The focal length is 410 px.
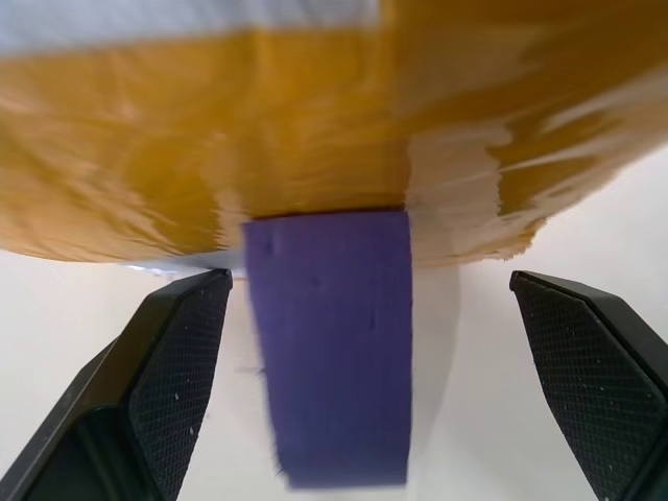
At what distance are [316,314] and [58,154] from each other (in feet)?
0.137

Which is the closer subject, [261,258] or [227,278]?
[261,258]

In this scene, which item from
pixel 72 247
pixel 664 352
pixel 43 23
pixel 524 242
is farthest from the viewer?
pixel 524 242

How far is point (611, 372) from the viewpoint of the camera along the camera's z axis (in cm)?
6.7

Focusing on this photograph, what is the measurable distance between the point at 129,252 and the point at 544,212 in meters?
0.087

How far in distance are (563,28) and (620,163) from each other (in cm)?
3.7

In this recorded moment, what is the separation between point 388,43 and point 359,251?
3.7cm

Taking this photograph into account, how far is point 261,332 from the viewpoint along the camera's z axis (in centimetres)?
6.7

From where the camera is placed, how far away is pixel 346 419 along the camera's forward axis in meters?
0.070

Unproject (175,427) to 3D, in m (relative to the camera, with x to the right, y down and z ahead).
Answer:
(-0.027, 0.030, 0.070)

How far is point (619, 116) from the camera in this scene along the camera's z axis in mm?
47

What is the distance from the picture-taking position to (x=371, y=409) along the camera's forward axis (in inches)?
2.75

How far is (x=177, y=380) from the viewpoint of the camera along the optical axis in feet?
0.235

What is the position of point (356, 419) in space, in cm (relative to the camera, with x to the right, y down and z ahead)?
(0.4, 2.8, 7.0)

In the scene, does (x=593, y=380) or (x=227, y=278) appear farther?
(x=227, y=278)

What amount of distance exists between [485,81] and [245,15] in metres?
0.023

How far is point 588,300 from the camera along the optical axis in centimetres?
7.6

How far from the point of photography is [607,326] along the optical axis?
0.070 meters

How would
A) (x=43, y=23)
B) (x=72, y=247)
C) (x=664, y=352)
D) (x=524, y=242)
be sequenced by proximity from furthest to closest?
(x=524, y=242) > (x=72, y=247) > (x=664, y=352) > (x=43, y=23)

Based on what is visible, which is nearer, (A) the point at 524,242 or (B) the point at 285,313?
(B) the point at 285,313

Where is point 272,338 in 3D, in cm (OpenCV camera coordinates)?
(-1.0, 1.4, 6.7)

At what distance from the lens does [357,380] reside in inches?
2.70

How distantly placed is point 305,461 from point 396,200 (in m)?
0.048
